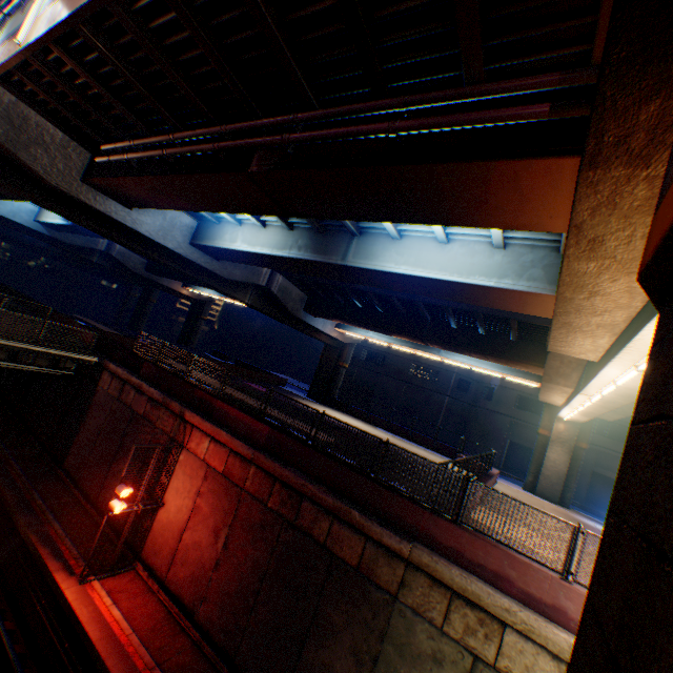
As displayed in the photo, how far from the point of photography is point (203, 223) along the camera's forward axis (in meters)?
18.7

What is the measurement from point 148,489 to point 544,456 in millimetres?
26490

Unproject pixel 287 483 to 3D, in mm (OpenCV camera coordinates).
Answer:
(-1636, 4908, 11258)

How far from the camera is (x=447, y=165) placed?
590cm

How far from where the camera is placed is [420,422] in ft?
137

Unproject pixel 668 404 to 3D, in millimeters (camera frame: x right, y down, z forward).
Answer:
(1183, 242, 1200)

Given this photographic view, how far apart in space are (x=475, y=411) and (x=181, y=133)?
4072 cm

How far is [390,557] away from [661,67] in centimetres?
1051

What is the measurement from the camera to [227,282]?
75.8ft

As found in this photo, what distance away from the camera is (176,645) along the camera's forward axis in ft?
35.3

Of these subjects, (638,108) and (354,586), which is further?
(354,586)

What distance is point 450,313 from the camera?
779 inches

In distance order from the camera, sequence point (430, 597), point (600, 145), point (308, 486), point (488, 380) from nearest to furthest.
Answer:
1. point (600, 145)
2. point (430, 597)
3. point (308, 486)
4. point (488, 380)

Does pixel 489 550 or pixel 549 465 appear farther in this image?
pixel 549 465

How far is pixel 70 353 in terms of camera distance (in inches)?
701

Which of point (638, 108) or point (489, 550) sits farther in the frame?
point (489, 550)

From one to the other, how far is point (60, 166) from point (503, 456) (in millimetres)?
43929

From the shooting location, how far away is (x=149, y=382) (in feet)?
54.7

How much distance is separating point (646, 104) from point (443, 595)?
10.0 meters

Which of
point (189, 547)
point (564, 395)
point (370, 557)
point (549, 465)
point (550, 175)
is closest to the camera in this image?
point (550, 175)

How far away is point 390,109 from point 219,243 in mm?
13131

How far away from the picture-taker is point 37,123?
1275 centimetres

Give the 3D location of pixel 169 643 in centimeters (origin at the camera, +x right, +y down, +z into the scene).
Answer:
(-532, 979, 1075)
